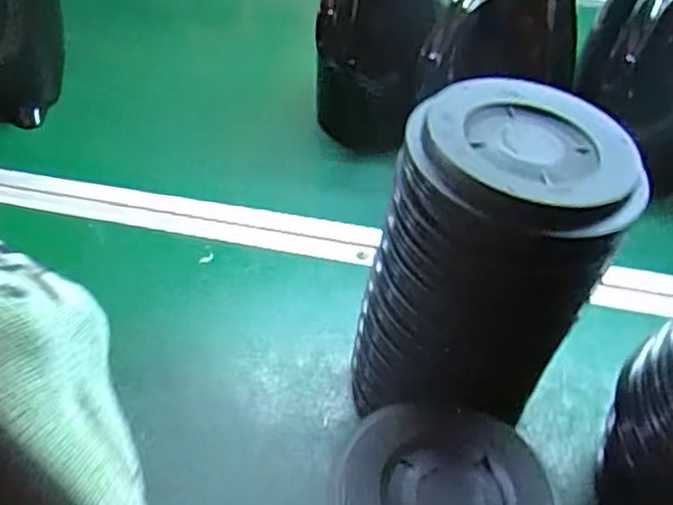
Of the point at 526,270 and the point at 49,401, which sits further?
the point at 526,270

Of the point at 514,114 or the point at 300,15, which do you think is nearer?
the point at 514,114

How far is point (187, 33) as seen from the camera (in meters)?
1.133

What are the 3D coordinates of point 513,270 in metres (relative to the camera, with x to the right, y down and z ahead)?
(0.087, 0.009, 0.351)

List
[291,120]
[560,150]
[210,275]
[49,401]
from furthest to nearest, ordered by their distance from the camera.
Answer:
1. [291,120]
2. [210,275]
3. [560,150]
4. [49,401]

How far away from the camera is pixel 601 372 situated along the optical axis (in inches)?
21.21

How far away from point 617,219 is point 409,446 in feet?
0.534

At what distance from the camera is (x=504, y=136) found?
367mm

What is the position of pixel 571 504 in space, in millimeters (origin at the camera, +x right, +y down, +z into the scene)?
(150, 161, 456)

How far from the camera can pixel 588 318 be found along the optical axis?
567 millimetres

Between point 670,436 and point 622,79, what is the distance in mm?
301

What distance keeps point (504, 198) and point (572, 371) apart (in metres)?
0.257

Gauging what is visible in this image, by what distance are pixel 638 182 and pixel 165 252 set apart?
15.35 inches

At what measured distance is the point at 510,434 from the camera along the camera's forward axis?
1.292 feet

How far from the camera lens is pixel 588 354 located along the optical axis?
0.550 meters

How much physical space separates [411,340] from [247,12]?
810 mm

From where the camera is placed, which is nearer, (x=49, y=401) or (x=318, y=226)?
(x=49, y=401)

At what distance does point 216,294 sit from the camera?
0.581m

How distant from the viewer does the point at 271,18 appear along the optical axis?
1.078 metres

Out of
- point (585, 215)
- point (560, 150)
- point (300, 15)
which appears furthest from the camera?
point (300, 15)

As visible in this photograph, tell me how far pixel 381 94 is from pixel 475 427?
0.457 m

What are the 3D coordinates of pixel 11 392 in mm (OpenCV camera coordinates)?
(-55, 23, 116)

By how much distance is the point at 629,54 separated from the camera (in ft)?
1.837
